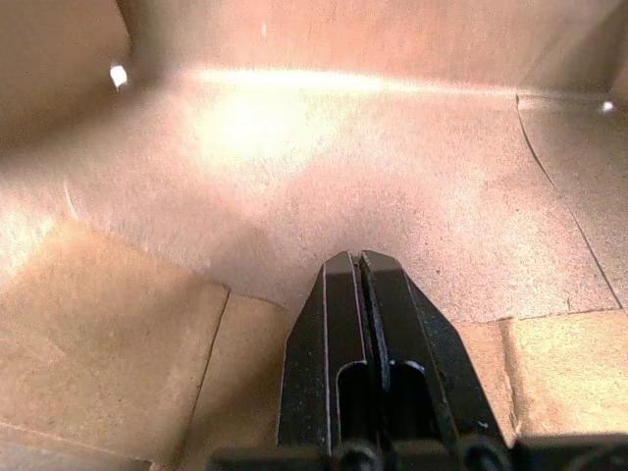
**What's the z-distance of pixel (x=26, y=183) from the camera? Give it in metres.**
around 0.114 metres

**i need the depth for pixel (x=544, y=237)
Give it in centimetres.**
around 11.5 centimetres

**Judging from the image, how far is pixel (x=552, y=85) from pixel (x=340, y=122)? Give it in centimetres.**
around 8.5 centimetres

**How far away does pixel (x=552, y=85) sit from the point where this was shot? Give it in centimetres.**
around 14.9 centimetres

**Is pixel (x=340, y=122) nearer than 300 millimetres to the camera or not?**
yes

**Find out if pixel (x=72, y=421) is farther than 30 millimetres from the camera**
yes

